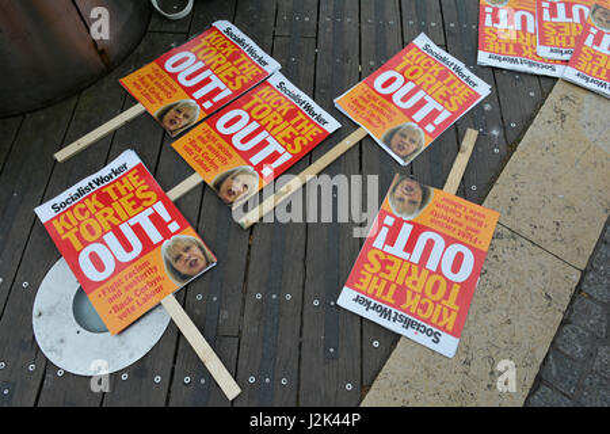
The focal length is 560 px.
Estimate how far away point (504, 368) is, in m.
2.07
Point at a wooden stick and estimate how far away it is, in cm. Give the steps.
Location: (301, 178)
Edges: (241, 225), (365, 130)
Size in the image = √((365 - 241)² + (225 - 130)²) = 156 px
Actual size ≈ 65.3 cm
Depth = focal length · actual size / size in the image = 560 · 65.3 / 156 = 234.4 cm
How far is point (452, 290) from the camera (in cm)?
216.7
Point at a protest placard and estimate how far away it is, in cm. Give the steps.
Location: (124, 240)
Edges: (80, 182), (166, 296)
Size in the image = √((166 - 80)² + (296 - 182)²) = 143 px
Actual size ≈ 56.6 cm
Depth = focal length · actual size / size in the image = 560 · 56.6 / 143 = 221.7 cm
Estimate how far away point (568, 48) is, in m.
2.69
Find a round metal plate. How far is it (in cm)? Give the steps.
Location: (82, 339)
Edges: (34, 308), (145, 353)
Size in the image = √((145 - 34)² + (353 - 308)²) = 120 px
Actual size ≈ 44.4 cm
Depth = focal length · actual size / size in the image = 560 · 44.4 / 120 = 207.2 cm
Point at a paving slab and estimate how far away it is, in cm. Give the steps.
Location: (487, 334)
Edges: (362, 404), (565, 263)
Size in the image = √((565 - 362)² + (404 - 263)²) = 247 px
Actual size ≈ 93.0 cm
Depth = focal length · actual size / size in the image = 560 · 93.0 / 247 = 210.9 cm
